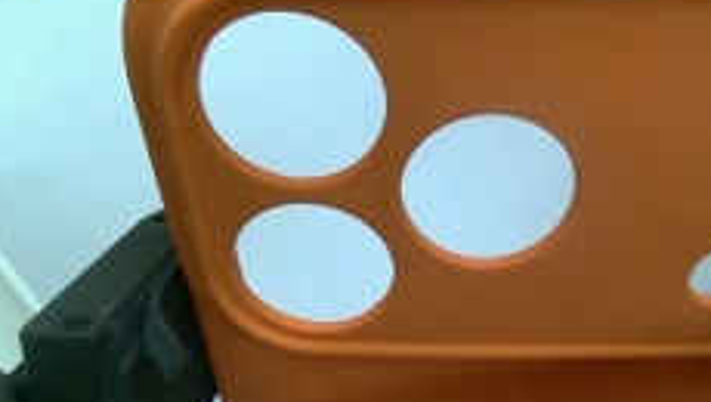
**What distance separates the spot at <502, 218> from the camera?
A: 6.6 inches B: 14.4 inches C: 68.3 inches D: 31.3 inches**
B

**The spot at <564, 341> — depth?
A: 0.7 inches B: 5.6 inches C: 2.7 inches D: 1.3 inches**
C

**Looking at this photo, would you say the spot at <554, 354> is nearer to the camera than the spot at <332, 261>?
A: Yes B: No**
A

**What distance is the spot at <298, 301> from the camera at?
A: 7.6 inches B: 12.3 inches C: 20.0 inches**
B

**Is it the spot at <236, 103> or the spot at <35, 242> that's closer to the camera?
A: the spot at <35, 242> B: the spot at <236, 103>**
A

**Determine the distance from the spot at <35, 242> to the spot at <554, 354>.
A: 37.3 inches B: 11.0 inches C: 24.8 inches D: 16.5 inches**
B

